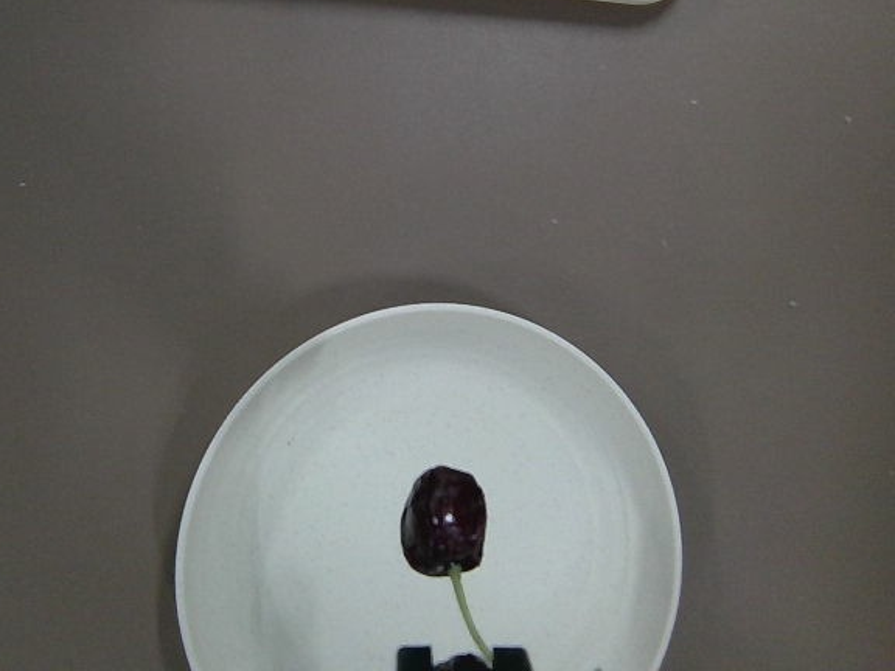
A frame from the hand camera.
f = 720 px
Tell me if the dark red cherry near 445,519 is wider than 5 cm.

no

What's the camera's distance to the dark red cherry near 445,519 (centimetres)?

17.1

